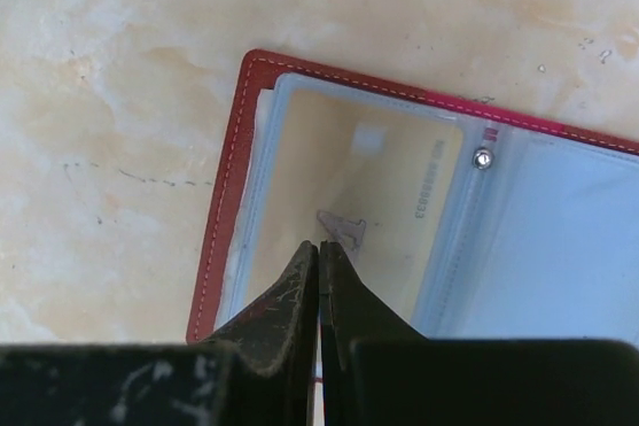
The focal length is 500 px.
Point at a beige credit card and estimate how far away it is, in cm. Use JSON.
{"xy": [366, 155], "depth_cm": 15.8}
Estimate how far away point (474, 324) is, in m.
0.165
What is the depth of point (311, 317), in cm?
9.7
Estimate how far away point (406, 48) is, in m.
0.154
